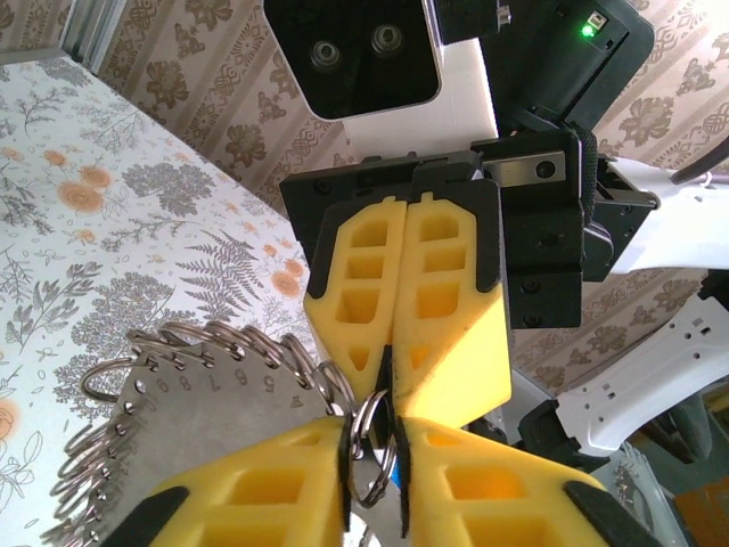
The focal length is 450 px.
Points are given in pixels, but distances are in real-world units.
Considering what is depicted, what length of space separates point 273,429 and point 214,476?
0.04 meters

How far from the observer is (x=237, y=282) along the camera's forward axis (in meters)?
0.51

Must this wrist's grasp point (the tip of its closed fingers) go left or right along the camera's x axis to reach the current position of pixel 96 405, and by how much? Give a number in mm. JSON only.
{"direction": "left", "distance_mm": 203}

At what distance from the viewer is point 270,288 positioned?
0.54 m

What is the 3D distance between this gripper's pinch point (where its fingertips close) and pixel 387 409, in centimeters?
0.6

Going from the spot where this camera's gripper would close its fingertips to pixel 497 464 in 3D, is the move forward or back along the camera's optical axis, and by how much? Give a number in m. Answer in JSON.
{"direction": "back", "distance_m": 0.023}

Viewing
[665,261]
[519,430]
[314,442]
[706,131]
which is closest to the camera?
[314,442]

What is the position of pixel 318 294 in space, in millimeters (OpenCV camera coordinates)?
(-13, 5, 116)

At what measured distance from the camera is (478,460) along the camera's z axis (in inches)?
2.80

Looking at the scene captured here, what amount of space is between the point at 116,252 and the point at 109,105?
26.1cm

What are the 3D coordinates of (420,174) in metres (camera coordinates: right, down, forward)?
(0.016, -0.030, 0.136)

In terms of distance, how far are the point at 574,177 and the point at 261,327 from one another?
15.77 inches

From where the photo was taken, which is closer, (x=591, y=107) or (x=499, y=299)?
(x=499, y=299)

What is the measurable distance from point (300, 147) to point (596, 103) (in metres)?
0.54

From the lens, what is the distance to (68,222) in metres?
0.41

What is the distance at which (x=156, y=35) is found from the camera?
0.63 meters

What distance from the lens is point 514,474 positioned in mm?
69

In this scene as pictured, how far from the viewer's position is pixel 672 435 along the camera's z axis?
1.32 meters

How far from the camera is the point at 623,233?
246 millimetres

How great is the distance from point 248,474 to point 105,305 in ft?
1.23

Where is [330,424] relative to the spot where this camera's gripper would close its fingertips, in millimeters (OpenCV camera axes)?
(-9, -6, -10)

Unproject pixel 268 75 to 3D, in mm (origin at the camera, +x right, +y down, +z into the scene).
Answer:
(-145, -286, 637)

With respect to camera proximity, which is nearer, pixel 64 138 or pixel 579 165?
pixel 579 165

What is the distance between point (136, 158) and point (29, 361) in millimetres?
301

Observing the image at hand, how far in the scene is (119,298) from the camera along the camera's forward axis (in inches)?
15.55

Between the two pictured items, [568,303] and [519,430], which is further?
[519,430]

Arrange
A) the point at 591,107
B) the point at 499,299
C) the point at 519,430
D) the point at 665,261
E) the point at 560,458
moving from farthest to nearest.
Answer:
the point at 519,430 > the point at 560,458 > the point at 665,261 > the point at 591,107 > the point at 499,299
